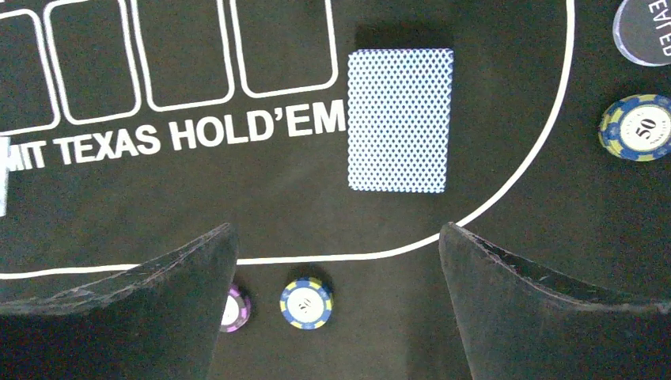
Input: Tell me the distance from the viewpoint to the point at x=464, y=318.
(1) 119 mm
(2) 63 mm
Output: 1
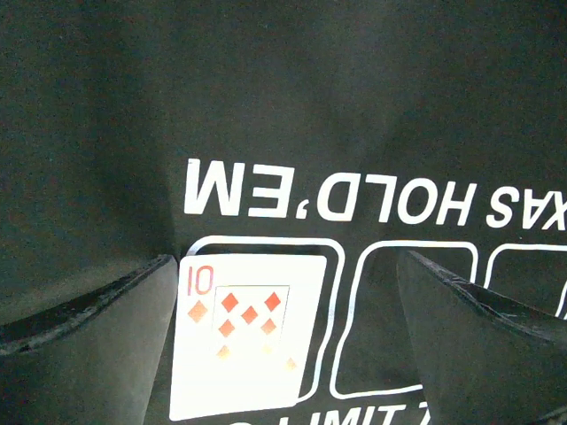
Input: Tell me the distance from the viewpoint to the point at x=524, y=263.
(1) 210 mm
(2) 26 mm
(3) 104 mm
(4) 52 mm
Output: 1
